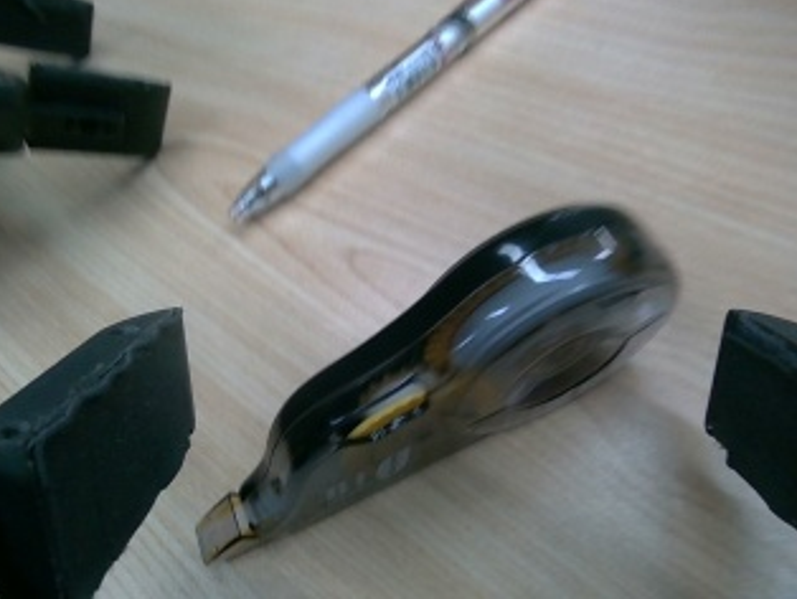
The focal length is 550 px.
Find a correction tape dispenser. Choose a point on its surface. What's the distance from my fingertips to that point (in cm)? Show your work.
Where the fingertips would meet: pixel (446, 326), depth ≈ 11.2 cm
Correction tape dispenser: pixel (463, 371), depth ≈ 9.0 cm
Forward = object depth - fingertip depth = 9.0 - 11.2 = -2.2 cm
Right of the fingertips ≈ 0.1 cm
Down from the fingertips ≈ 0.6 cm
Straight-line distance = √(forward² + right² + down²) = √((-2.2)² + 0.1² + 0.6²) = 2.3 cm
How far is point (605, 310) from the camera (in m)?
0.09
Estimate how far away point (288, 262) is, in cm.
15.0
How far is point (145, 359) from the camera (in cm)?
7.6
